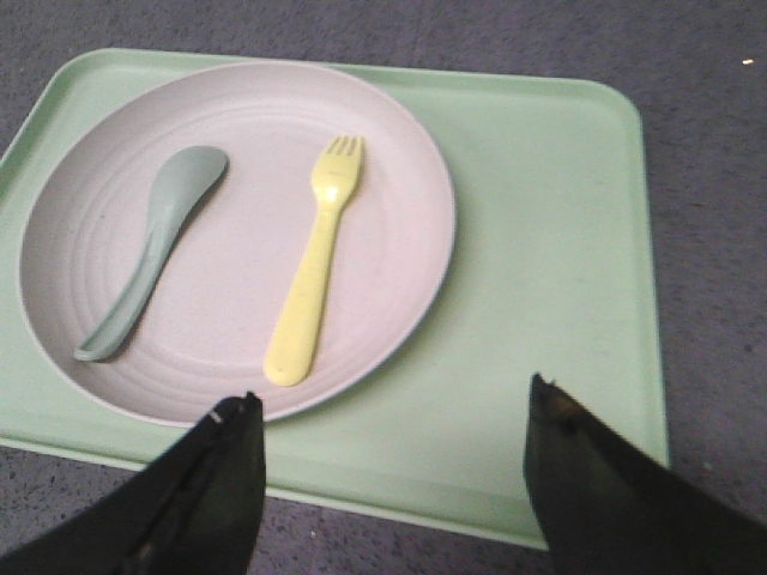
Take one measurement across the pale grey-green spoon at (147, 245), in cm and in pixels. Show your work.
True span ≈ 13.8 cm
Opposite edges: (81, 359), (206, 146)
Apparent span = √((206 − 81)² + (359 − 146)²) = 247 px
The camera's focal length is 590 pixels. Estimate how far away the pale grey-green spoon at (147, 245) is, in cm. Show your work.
Depth = focal length × true span ÷ apparent span = 590 × 13.8 ÷ 247 = 33.0 cm
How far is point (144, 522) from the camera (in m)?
0.072
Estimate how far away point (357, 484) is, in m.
0.262
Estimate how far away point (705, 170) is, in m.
0.337
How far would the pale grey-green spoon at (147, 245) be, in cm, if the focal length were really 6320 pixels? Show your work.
Depth = focal length × true span ÷ apparent span = 6320 × 13.8 ÷ 247 = 353.1 cm
